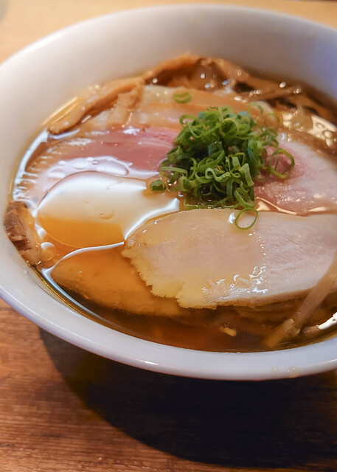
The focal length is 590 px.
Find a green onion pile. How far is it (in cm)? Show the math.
Location: (223, 159)
Edges: (150, 184), (277, 141)
Size in the image = sqrt((277 - 150)**2 + (184 - 141)**2) = 134 px
Real size ~ 6.2 cm
Distance from the camera = focal length * real size / size in the image = 590 * 6.2 / 134 = 27.3 cm
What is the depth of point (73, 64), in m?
0.32
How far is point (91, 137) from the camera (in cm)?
30.4
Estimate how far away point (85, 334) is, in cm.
20.6
